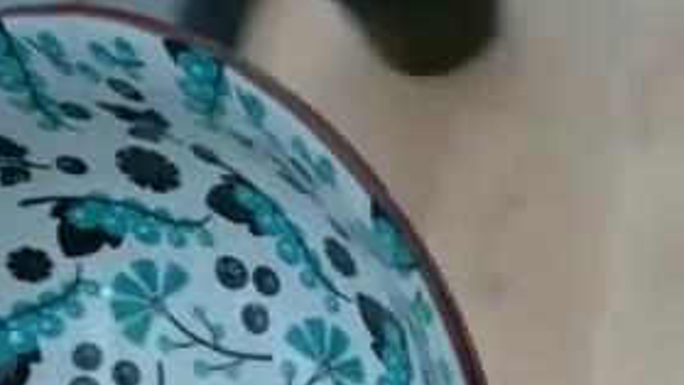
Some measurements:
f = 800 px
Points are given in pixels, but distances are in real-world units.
distance from the point at (57, 273) to the point at (207, 133) is roughly 0.06 m
In terms of distance to the camera, between the point at (57, 273) and the point at (486, 79) the larger belongs to the point at (486, 79).
Of the point at (449, 89) and the point at (207, 133), the one with the larger depth is the point at (449, 89).
The range from the camera to the point at (599, 283) is 0.39 m.
In the comparison between the point at (552, 6) and the point at (145, 243), the closer to the camera is the point at (145, 243).
